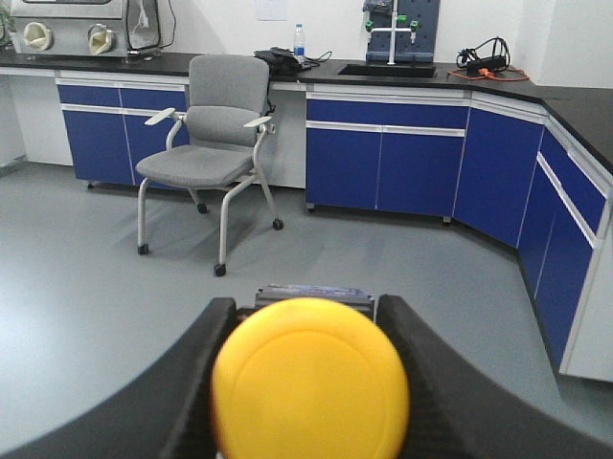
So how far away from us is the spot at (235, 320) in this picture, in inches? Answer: Approximately 4 inches.
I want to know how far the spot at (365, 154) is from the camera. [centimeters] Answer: About 245 centimeters from the camera.
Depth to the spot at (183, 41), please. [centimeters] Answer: About 317 centimeters.
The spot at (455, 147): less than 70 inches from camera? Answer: No
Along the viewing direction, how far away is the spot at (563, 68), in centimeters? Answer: It's about 212 centimeters away.
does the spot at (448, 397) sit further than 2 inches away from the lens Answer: Yes
